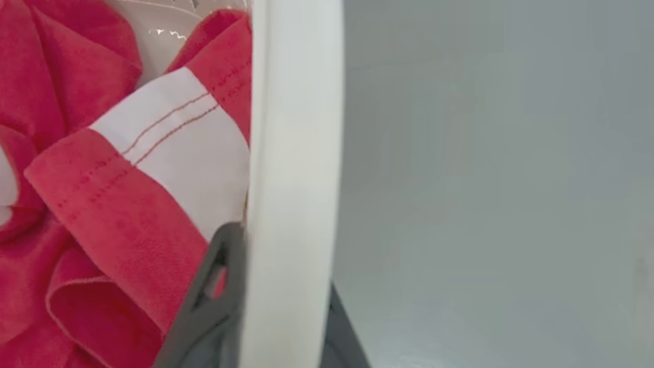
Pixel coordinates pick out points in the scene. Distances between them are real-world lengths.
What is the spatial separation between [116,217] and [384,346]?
150 millimetres

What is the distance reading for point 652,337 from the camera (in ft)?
0.77

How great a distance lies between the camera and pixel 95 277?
0.14m

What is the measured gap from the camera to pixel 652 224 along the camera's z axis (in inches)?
9.11

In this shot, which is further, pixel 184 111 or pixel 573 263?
pixel 573 263

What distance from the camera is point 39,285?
0.14 metres

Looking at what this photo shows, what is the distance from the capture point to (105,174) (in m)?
0.13

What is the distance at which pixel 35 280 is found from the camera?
0.14 metres

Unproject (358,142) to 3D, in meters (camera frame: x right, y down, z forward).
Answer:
(0.014, -0.019, 0.224)

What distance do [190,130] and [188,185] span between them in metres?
0.02

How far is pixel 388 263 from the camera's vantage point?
0.23 m

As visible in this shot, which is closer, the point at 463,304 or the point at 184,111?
the point at 184,111

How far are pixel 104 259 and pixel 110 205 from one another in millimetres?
15

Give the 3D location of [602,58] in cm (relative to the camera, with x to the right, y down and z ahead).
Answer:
(11.9, -5.5, 22.6)

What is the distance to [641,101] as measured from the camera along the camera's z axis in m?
0.23

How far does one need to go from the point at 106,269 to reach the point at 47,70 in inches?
2.85

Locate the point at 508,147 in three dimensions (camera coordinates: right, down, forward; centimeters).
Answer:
(8.0, -1.7, 23.0)

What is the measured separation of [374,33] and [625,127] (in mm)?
115

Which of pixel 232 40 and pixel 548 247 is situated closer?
pixel 232 40

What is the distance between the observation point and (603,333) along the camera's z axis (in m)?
0.23

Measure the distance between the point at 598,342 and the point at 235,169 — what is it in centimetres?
18.5
